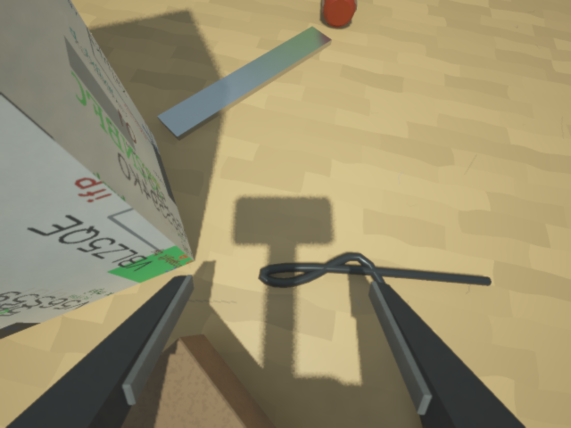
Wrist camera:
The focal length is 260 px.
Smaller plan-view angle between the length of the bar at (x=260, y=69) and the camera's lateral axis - 44°
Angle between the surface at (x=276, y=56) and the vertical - 90°
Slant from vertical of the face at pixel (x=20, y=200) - 0°
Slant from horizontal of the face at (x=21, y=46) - 90°
